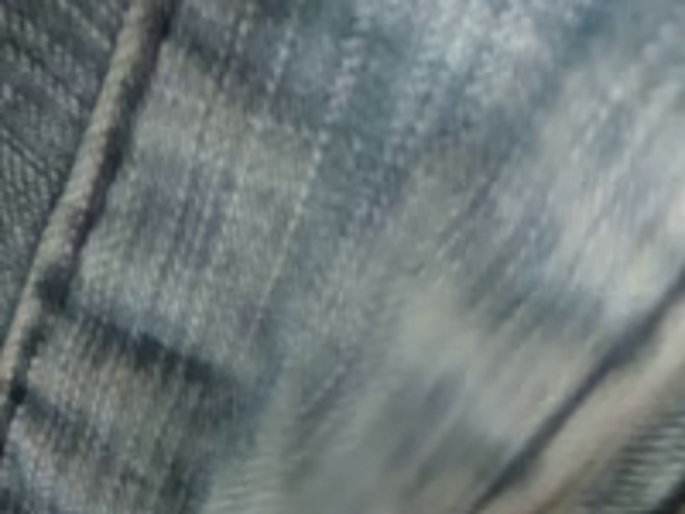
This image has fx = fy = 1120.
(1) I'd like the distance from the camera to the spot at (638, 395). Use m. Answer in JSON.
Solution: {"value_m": 0.102}
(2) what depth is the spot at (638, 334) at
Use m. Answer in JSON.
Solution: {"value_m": 0.100}
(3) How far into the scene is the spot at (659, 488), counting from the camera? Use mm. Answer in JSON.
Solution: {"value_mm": 105}
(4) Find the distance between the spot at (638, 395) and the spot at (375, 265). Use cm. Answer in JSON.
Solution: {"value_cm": 2.7}
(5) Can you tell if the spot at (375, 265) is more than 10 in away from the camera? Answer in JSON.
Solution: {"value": false}
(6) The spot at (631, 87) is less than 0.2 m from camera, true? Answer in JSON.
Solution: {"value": true}
